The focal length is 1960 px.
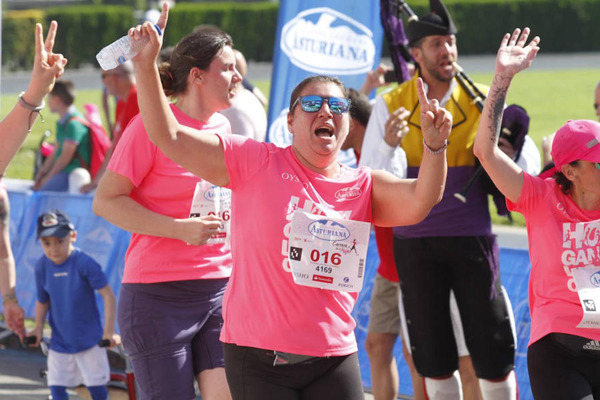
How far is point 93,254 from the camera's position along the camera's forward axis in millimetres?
16891

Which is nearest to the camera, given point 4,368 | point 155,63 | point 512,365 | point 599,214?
point 155,63

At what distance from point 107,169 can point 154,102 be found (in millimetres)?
1923

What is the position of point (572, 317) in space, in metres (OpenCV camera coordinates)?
(1.12, 0.49, 8.10)

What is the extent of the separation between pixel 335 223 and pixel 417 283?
11.1ft

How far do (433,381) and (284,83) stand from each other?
435 centimetres

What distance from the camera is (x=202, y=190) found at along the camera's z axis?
8.84 meters

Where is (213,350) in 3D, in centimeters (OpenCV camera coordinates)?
(-39, 68, 881)

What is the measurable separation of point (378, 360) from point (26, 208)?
23.4 ft

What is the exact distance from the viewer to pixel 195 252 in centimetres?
884

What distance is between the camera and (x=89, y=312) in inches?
526

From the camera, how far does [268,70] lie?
7606 cm

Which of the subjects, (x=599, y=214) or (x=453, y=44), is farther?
(x=453, y=44)

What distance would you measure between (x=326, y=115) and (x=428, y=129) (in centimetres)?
52

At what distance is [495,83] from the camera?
8.50 m

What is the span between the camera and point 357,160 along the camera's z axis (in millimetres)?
12828

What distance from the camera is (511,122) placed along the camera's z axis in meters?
10.5

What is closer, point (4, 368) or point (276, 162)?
point (276, 162)

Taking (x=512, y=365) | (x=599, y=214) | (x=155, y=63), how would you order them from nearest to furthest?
(x=155, y=63) → (x=599, y=214) → (x=512, y=365)

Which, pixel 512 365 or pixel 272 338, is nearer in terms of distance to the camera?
pixel 272 338

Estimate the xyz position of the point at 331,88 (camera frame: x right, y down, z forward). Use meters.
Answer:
(0.12, -0.43, 7.54)

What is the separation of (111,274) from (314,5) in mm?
3254

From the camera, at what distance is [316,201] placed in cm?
735
